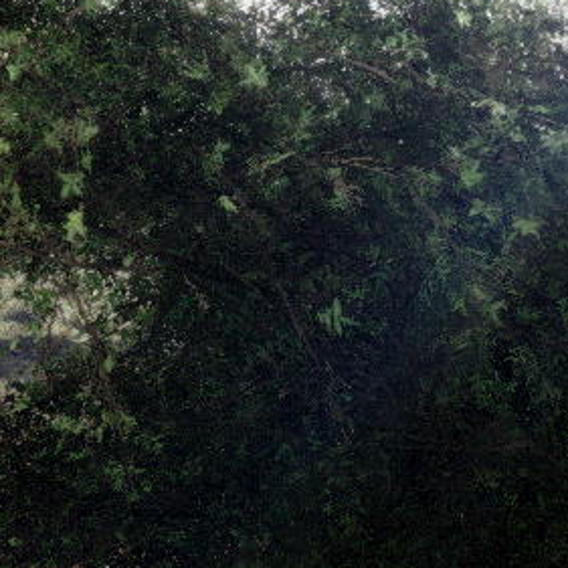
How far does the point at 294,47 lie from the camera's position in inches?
83.6

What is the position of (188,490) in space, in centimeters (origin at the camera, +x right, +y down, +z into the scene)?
(-48, 104, 365)

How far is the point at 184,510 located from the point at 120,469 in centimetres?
218

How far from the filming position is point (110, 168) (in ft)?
5.90

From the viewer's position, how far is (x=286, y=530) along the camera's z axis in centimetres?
287

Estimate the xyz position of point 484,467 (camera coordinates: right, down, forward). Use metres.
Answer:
(0.66, 0.57, 2.18)

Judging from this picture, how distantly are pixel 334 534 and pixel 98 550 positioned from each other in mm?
1052

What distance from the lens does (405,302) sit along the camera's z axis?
2002mm

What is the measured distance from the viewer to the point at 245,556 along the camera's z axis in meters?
2.62

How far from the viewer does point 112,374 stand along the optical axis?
18.6 feet

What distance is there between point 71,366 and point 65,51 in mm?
4771

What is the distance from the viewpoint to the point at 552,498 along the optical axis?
214cm

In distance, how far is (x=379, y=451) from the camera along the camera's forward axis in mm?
2602

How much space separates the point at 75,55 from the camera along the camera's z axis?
2.09 m

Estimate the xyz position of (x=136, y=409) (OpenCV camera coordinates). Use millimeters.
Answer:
(-1255, 1020, 5937)
